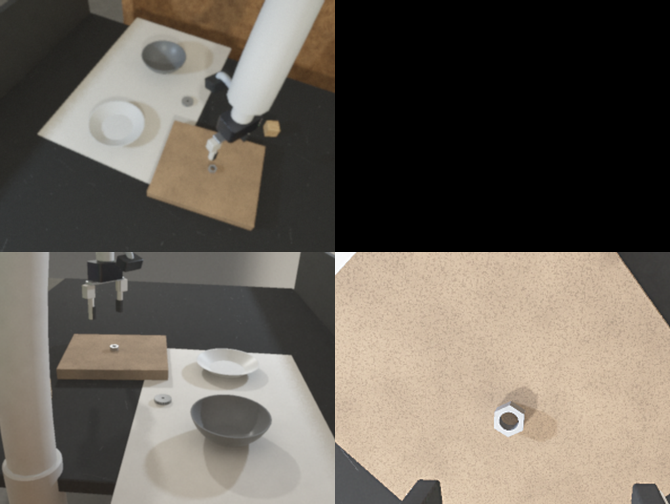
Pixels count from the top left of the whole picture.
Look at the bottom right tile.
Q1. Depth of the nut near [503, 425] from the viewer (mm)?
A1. roughly 230 mm

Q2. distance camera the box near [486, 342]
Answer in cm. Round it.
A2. roughly 22 cm

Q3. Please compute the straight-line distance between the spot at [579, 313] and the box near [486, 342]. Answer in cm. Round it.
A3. roughly 6 cm

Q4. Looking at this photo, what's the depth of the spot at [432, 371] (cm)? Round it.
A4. roughly 23 cm

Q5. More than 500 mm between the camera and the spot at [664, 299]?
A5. no

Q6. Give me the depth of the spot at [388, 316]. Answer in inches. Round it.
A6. roughly 9 in

